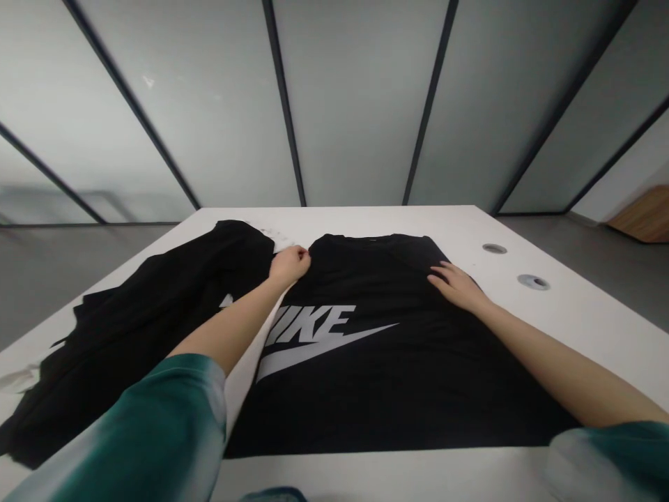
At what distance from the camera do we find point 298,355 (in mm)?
355

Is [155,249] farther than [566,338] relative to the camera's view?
Yes

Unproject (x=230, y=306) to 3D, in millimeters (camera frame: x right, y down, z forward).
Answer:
(-156, 113, 340)

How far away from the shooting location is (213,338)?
0.294 metres

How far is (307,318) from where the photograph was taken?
0.433 meters

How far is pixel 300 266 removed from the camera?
1.522 feet

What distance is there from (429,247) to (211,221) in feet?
2.545

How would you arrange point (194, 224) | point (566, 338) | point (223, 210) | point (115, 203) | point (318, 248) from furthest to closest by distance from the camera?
point (115, 203) → point (223, 210) → point (194, 224) → point (318, 248) → point (566, 338)

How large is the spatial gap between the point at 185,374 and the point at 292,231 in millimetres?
588

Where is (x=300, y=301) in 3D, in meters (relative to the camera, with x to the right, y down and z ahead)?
(-0.072, 0.146, 0.472)

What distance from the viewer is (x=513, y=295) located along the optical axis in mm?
472

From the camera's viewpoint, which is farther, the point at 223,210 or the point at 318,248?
the point at 223,210

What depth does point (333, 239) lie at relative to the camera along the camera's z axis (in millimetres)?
696

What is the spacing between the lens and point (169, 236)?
781 mm

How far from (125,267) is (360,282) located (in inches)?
25.60

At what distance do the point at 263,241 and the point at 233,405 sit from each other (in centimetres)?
47.7

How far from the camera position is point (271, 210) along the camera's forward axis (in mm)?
924

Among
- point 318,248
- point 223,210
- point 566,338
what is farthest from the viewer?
point 223,210

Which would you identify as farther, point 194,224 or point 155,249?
point 194,224

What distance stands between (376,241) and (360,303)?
12.10 inches

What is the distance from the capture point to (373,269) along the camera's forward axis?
538 millimetres

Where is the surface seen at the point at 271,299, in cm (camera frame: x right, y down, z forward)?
(-10.6, 11.1, 37.9)

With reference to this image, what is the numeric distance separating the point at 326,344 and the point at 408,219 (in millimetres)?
662
